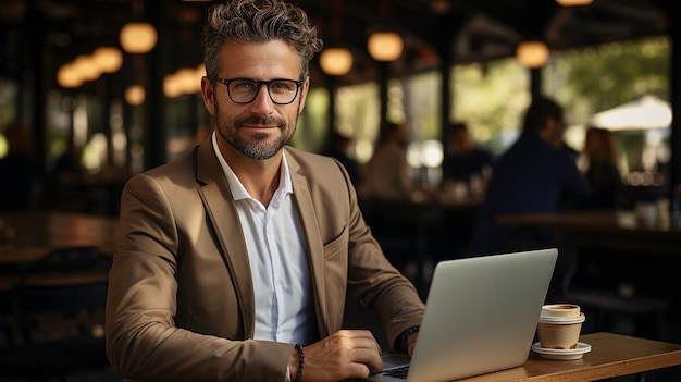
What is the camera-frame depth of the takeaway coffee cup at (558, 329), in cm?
212.5
